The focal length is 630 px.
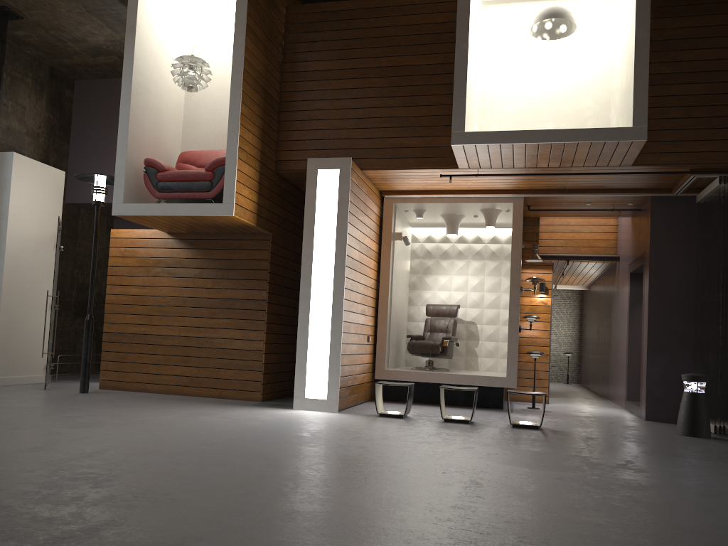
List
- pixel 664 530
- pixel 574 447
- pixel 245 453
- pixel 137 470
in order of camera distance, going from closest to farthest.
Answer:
pixel 664 530 < pixel 137 470 < pixel 245 453 < pixel 574 447

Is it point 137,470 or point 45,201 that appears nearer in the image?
point 137,470

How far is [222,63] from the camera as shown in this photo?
28.7 ft

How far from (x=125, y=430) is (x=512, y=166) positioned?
521 centimetres

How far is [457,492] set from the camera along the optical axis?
372 centimetres

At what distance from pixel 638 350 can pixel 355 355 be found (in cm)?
476

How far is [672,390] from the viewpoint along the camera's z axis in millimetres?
8358

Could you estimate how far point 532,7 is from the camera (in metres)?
8.53

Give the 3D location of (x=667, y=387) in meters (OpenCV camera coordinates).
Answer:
(4.04, 1.10, 8.37)

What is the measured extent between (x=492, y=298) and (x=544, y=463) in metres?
5.85

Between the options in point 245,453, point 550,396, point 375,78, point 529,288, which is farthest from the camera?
point 550,396

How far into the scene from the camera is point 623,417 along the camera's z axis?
8.65 metres

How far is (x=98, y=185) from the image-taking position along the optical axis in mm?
8283

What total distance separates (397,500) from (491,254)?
7.60 metres

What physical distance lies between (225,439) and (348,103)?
4912mm

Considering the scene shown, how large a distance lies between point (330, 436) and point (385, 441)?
500 mm

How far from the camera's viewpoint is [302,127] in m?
8.36

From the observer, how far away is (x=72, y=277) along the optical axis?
35.9ft

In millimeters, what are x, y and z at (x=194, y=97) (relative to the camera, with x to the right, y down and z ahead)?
(-2376, -2897, 8824)

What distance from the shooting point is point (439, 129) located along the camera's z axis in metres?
7.92

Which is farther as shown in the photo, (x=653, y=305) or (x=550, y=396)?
(x=550, y=396)

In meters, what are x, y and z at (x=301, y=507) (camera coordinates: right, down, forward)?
(-0.32, 1.04, 3.22)

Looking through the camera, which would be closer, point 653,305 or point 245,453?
point 245,453
